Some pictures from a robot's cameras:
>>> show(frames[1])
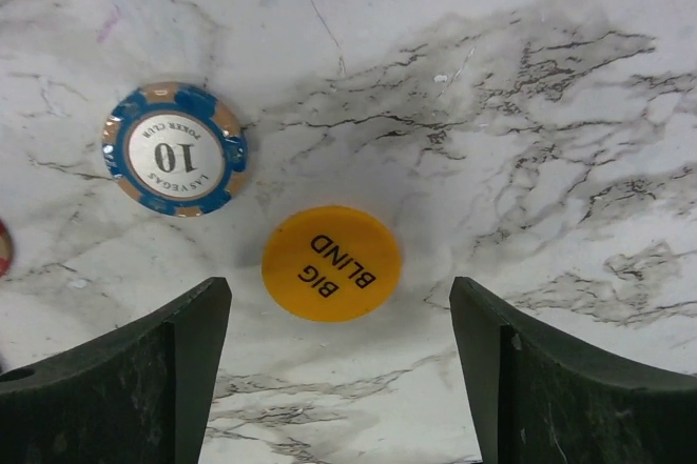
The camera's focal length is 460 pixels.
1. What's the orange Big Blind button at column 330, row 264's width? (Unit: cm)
Approximately 4.9 cm.
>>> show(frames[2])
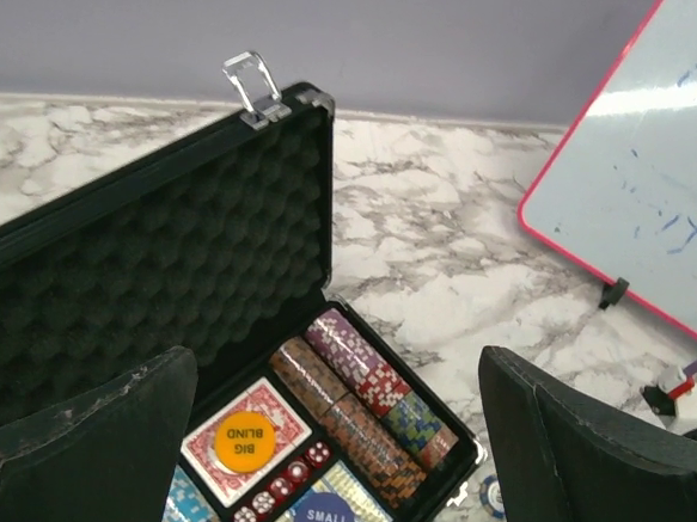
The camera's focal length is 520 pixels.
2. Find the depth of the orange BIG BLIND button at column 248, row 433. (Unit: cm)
Depth: 42.1 cm.
